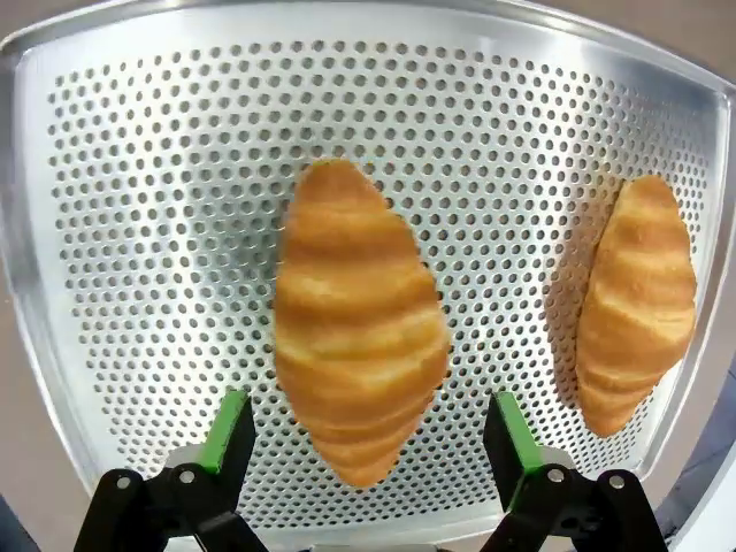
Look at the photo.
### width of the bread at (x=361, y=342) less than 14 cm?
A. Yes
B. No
A. Yes

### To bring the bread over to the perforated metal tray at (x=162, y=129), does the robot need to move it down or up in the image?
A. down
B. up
B. up

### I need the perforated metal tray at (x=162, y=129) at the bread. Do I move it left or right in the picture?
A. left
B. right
B. right

